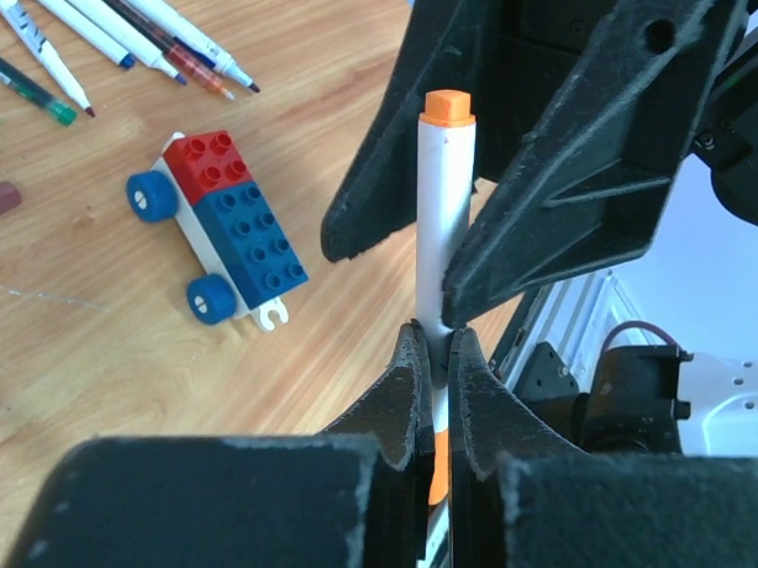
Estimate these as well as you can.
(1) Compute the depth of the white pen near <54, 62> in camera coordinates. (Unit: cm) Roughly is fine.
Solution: 28 centimeters.
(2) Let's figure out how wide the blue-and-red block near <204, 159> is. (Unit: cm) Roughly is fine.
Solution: Approximately 3 centimeters.
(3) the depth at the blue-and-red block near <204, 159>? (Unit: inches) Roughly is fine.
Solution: 11 inches.
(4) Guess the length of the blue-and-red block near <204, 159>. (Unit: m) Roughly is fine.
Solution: Around 0.09 meters long.
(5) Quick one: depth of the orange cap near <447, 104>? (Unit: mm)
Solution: About 116 millimeters from the camera.
